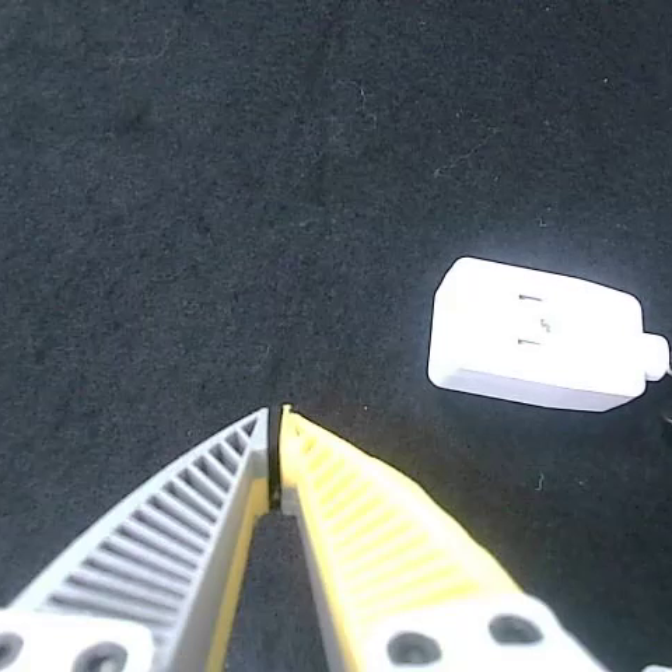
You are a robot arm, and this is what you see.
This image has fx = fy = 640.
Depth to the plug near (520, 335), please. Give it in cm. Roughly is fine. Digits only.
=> 15
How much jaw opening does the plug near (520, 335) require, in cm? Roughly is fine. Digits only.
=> 3
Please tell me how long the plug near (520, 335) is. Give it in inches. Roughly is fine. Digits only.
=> 2
